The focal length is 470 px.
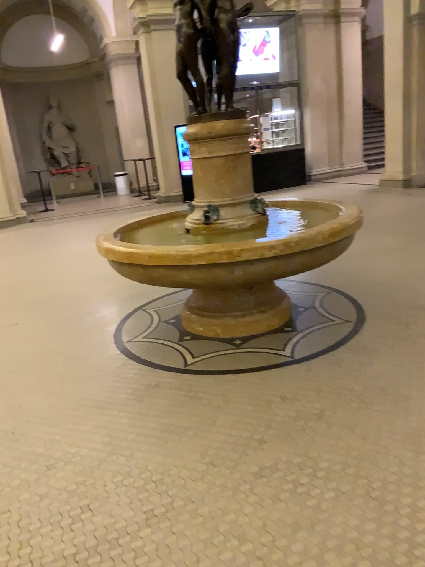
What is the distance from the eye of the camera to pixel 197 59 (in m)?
3.14

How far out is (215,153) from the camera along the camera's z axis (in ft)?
10.7

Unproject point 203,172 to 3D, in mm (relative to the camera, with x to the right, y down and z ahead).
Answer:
(-56, -742, 3338)

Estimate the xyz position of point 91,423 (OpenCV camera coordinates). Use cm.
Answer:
(-64, 78, 251)

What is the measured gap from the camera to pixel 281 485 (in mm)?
1914

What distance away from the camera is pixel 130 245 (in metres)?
3.14

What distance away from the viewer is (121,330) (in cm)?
373

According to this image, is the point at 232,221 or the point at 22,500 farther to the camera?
the point at 232,221

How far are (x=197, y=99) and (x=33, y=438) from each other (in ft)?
7.94

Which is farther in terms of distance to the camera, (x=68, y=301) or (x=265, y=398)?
(x=68, y=301)

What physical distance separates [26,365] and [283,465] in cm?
207

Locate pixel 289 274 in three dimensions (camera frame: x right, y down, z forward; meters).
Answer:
(0.48, -0.02, 2.87)

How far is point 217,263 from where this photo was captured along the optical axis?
2.68m

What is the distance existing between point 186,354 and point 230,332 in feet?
1.17

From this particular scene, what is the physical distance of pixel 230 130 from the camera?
3227 millimetres

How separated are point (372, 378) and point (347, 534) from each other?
1.12 meters

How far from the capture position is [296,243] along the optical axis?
2.76m

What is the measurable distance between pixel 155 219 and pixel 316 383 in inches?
87.5

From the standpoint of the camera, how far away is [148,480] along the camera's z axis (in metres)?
2.03

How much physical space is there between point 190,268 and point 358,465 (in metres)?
1.35

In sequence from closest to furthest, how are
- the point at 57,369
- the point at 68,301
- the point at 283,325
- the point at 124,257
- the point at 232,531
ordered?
1. the point at 232,531
2. the point at 124,257
3. the point at 57,369
4. the point at 283,325
5. the point at 68,301

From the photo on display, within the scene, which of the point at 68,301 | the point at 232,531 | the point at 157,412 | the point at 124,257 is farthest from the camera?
the point at 68,301

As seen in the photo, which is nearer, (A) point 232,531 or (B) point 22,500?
(A) point 232,531
